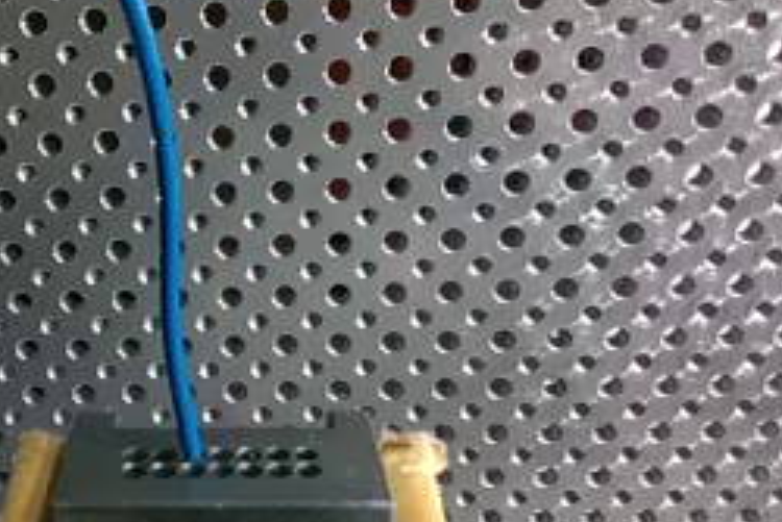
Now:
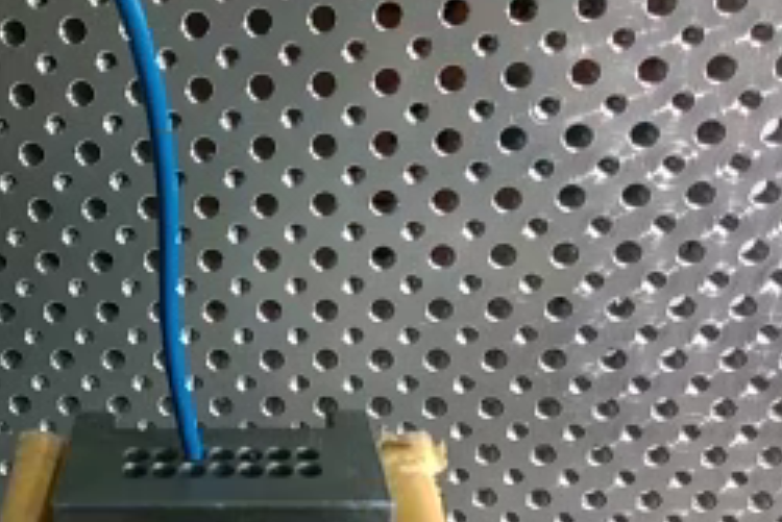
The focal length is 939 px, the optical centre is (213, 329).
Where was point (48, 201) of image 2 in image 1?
[20, 245]
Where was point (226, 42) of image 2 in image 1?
[189, 96]
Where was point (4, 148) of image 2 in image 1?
out of view
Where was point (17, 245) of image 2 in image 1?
out of view
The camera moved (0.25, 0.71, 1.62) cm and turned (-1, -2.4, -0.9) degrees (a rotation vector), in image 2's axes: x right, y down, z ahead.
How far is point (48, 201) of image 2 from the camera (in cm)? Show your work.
Match in image 1: (20, 245)
Lens distortion: small
Corrected for the turn = (20, 245) rotated by (1, 2.4, 0.9) degrees = (62, 226)
Disparity in y = 226 − 201 = 25 px
Pixels from centre = 226 − 329 = -103 px
Depth = (focal length × move down − pixels from centre × move ahead) / disparity = (939 × 0.71 − (-103) × 1.62) / 25 = (666.69 − (-166.86)) / 25 = 833.55 / 25 = 33.3 cm
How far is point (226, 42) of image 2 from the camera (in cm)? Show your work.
Match in image 1: (189, 96)
Lens distortion: small
Corrected for the turn = (189, 96) rotated by (1, 2.4, 0.9) degrees = (232, 79)
Disparity in y = 79 − 42 = 37 px
Pixels from centre = 79 − 329 = -250 px
Depth = (focal length × move down − pixels from centre × move ahead) / disparity = (939 × 0.71 − (-250) × 1.62) / 37 = (666.69 − (-405)) / 37 = 1071.69 / 37 = 29.0 cm
